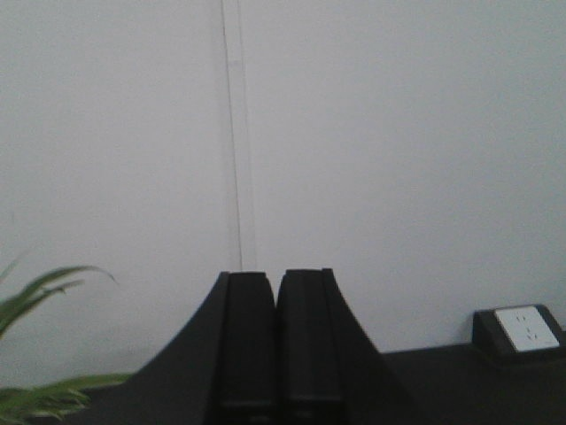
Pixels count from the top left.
the socket at 523,328 z-depth	847 millimetres
the spot at 118,221 depth (from camera)	732 millimetres
lens-to-spot at 370,299 distance	844 millimetres
the spot at 239,80 camera depth	716 millimetres
depth reading for the spot at 165,158	723 millimetres
closer to viewer the spot at 279,98 vs the spot at 28,295	The spot at 28,295
the spot at 560,352 depth estimate	829 millimetres
line length the spot at 279,98 to the socket at 523,328	625 millimetres
